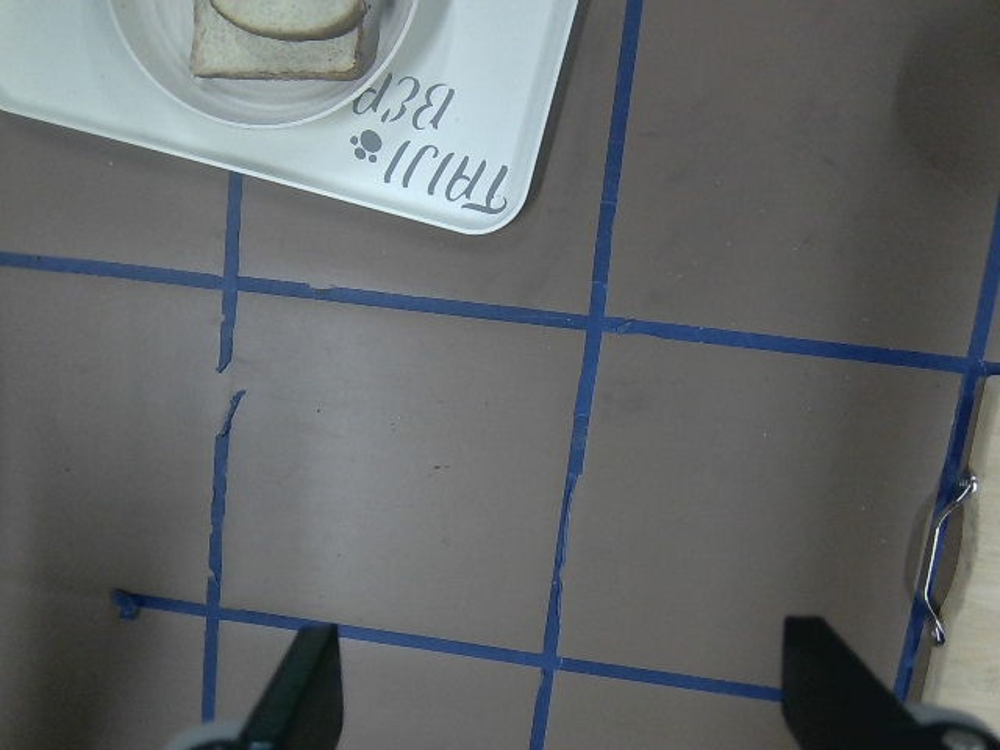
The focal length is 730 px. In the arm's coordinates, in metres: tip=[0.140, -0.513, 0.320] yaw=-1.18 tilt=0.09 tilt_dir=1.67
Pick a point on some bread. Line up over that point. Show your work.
Bread: at (227, 50)
Going straight down, the gripper lands at: (565, 420)
Error right in the picture ≈ -0.203 m
Error up in the picture ≈ 0.238 m
Picture right, in the arm's axes = (cos(yaw), sin(yaw)) = (cos(-1.18), sin(-1.18)) = (0.381, -0.925)
Picture up, in the arm's axes = (-sin(yaw), cos(yaw)) = (0.925, 0.381)
Move = error right × picture right + error up × picture up = -0.203 × (0.381, -0.925) + 0.238 × (0.925, 0.381) = (0.143, 0.278) m
Goal = tip + move = (0.140, -0.513) + (0.143, 0.278) = (0.283, -0.235) m
Length of the move = √(0.143² + 0.278²) = 0.313 m
Lined up to begin with (within 0.02 m)? 0.313 ≥ 0.02, so no
